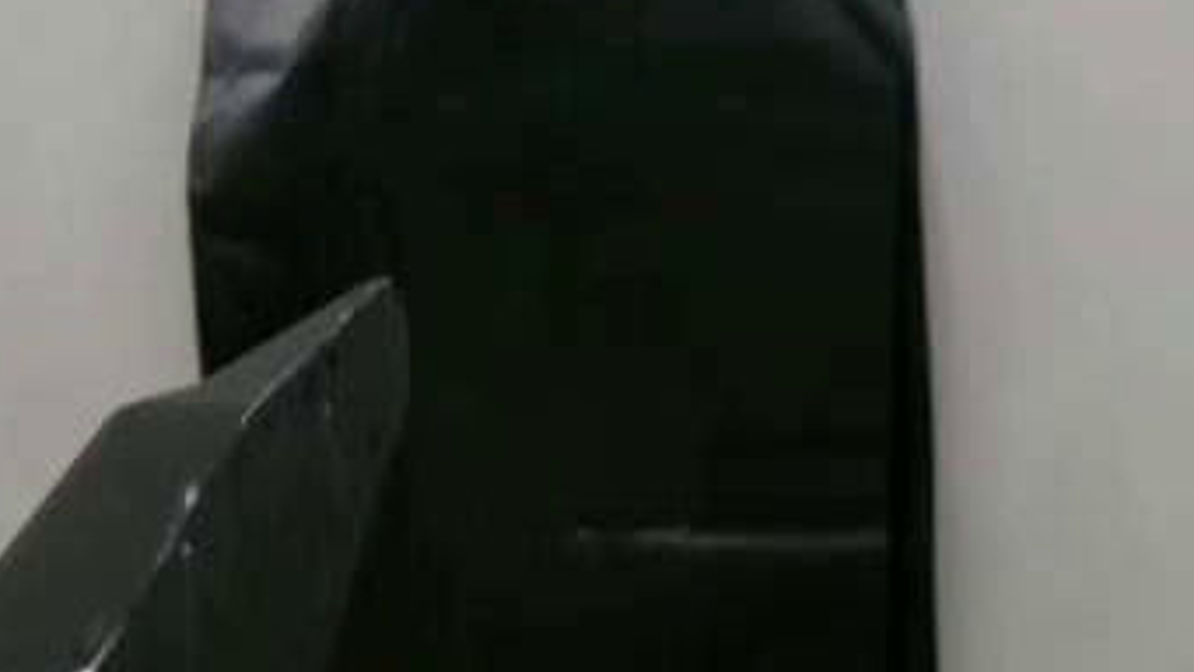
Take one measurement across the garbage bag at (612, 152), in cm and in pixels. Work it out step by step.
True span: about 31.1 cm
Opposite edges: (191, 173), (915, 138)
Span in pixels = sqrt((915 - 191)^2 + (173 - 138)^2) = 725 px
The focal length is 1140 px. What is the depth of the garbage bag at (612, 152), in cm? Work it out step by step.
Depth = focal length * true span / span in pixels = 1140 * 31.1 / 725 = 48.9 cm
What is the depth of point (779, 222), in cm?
47.7
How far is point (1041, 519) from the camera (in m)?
0.54
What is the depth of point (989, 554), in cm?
54.7
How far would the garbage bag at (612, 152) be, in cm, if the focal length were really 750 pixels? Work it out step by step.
Depth = focal length * true span / span in pixels = 750 * 31.1 / 725 = 32.2 cm
